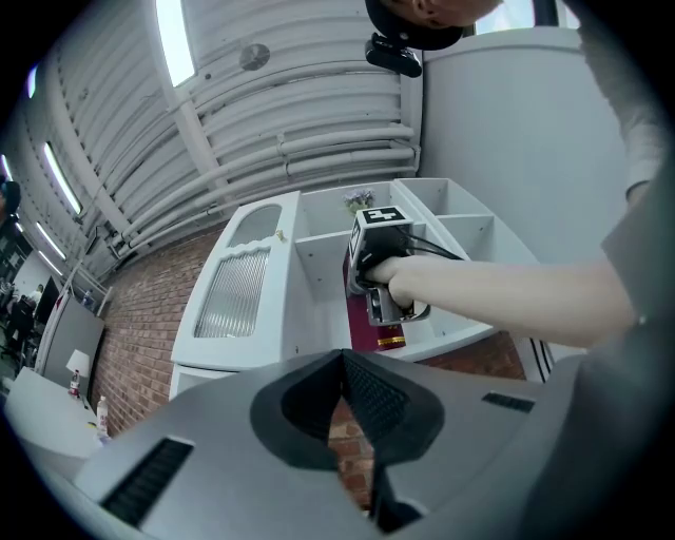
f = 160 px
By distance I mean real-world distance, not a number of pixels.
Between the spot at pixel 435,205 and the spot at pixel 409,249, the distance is 65.3 centimetres.
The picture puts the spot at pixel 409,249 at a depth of 22.3 centimetres.
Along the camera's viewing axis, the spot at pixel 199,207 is 112.6 centimetres out.
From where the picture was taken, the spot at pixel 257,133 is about 106.8 centimetres away.
